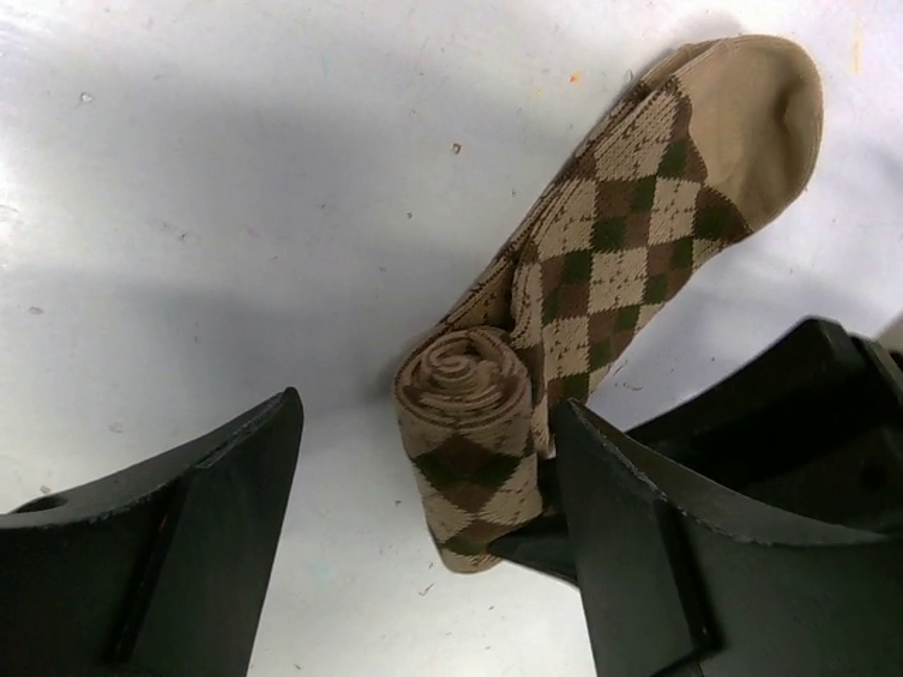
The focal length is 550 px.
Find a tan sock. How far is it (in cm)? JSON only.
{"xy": [707, 148], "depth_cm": 18.9}
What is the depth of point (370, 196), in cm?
15.0
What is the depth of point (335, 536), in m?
0.198
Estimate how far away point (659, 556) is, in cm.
7.6
